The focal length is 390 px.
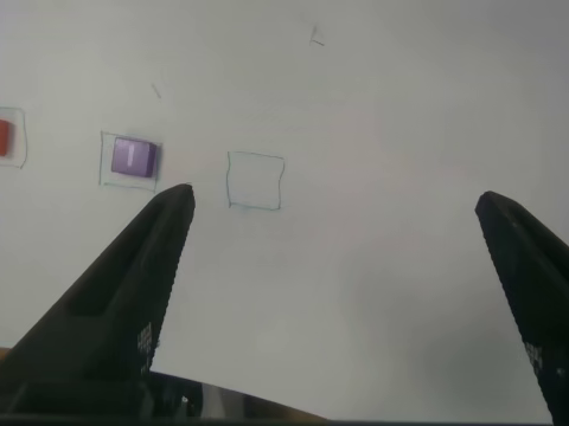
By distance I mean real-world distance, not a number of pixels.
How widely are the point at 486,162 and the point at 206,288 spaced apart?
0.925 feet

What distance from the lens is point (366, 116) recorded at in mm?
344

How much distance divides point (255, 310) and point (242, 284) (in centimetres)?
2.7

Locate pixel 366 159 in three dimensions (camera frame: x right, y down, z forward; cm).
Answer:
(7.5, -4.9, 34.6)

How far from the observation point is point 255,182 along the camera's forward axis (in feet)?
1.135

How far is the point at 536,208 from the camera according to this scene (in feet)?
1.147

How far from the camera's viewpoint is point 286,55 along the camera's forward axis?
0.340 m

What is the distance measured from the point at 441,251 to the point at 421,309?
5.8 centimetres

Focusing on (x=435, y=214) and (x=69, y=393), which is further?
(x=435, y=214)

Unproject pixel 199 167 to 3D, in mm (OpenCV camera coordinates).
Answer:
(-74, -40, 344)

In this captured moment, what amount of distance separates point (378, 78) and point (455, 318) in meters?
0.235

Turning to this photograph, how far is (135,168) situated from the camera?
0.329m

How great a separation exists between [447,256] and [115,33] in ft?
1.164

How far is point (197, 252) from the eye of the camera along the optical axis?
34.9 centimetres

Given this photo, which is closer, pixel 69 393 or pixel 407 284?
pixel 69 393

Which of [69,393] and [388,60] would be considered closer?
[69,393]

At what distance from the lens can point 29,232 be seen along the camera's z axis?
345 mm

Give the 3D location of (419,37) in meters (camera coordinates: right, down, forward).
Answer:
(0.121, -0.159, 0.340)

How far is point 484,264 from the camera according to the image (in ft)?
1.154

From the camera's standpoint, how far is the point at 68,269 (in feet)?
1.140

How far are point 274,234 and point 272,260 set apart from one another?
0.024 m
